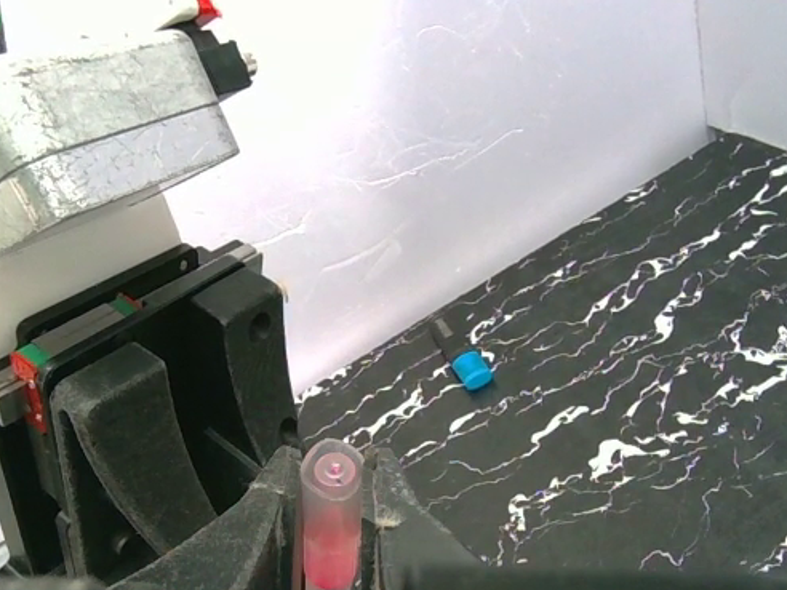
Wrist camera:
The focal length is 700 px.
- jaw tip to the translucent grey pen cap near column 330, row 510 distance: 1.9 cm.
